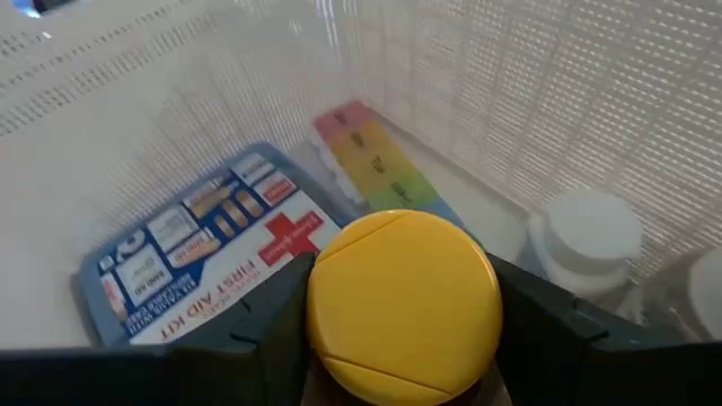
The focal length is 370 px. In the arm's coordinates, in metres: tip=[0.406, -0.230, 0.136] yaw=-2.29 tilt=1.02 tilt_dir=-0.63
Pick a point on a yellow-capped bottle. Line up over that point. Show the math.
Yellow-capped bottle: pixel (404, 302)
Going straight down, the gripper lands at: (403, 268)
Offset right in the picture ~ 0.002 m
Offset up in the picture ~ -0.020 m
Picture right, in the arm's axes = (cos(yaw), sin(yaw)) = (cos(-2.29), sin(-2.29)) = (-0.659, -0.752)
Picture up, in the arm's axes = (-sin(yaw), cos(yaw)) = (0.752, -0.659)
Move = offset right * picture right + offset up * picture up = 0.002 * (-0.659, -0.752) + (-0.020) * (0.752, -0.659) = (-0.016, 0.012) m
Goal = tip + move = (0.406, -0.230) + (-0.016, 0.012) = (0.390, -0.218) m
Length of the move = sqrt((-0.016)**2 + 0.012**2) = 0.02000 m
Lined up to begin with (within 0.02 m)? 0.02000 >= 0.02, so no
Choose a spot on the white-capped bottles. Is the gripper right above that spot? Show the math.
White-capped bottles: pixel (588, 239)
Going straight down, the gripper lands at: (403, 268)
Offset right in the picture ~ 0.084 m
Offset up in the picture ~ 0.038 m
Picture right, in the arm's axes = (cos(yaw), sin(yaw)) = (cos(-2.29), sin(-2.29)) = (-0.659, -0.752)
Picture up, in the arm's axes = (-sin(yaw), cos(yaw)) = (0.752, -0.659)
Move = offset right * picture right + offset up * picture up = 0.084 * (-0.659, -0.752) + 0.038 * (0.752, -0.659) = (-0.027, -0.088) m
Goal = tip + move = (0.406, -0.230) + (-0.027, -0.088) = (0.379, -0.318) m
Length of the move = sqrt((-0.027)**2 + (-0.088)**2) = 0.092 m
Lined up (within 0.02 m)? 0.092 >= 0.02, so no
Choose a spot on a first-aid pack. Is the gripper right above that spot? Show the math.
First-aid pack: pixel (203, 265)
Going straight down, the gripper lands at: (403, 268)
Offset right in the picture ~ -0.125 m
Offset up in the picture ~ 0.056 m
Picture right, in the arm's axes = (cos(yaw), sin(yaw)) = (cos(-2.29), sin(-2.29)) = (-0.659, -0.752)
Picture up, in the arm's axes = (-sin(yaw), cos(yaw)) = (0.752, -0.659)
Move = offset right * picture right + offset up * picture up = -0.125 * (-0.659, -0.752) + 0.056 * (0.752, -0.659) = (0.124, 0.057) m
Goal = tip + move = (0.406, -0.230) + (0.124, 0.057) = (0.530, -0.173) m
Length of the move = sqrt(0.124**2 + 0.057**2) = 0.136 m
Lined up (within 0.02 m)? 0.136 >= 0.02, so no
